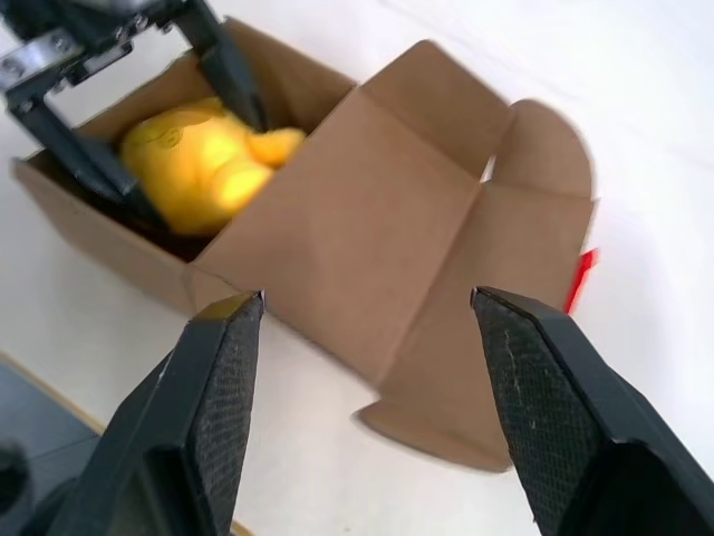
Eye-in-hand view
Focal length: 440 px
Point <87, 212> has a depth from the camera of 6.4 inches.
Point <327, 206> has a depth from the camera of 8.3 inches.
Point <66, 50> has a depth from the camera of 6.4 inches.
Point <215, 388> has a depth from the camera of 2.6 inches.
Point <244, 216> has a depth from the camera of 7.5 inches.
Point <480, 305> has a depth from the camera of 4.0 inches.
